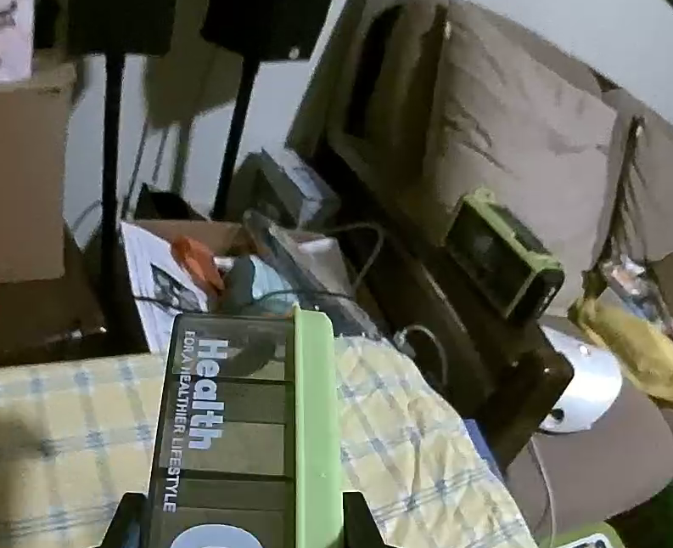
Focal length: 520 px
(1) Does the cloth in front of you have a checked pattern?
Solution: Yes, it does.
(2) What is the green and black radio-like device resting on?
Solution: It is resting on the dark wooden arm of the sofa.
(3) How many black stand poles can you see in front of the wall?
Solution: Two
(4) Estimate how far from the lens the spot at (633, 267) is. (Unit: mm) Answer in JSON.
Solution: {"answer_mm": 1034}
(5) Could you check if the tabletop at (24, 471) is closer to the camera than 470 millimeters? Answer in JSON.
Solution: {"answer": true}
